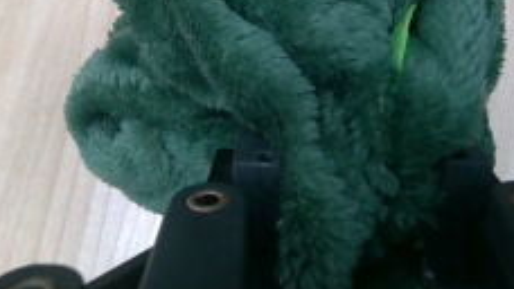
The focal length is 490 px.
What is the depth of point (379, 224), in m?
0.078
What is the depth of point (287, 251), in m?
0.077
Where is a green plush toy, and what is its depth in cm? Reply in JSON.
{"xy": [309, 25], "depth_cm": 7.3}
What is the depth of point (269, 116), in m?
0.079
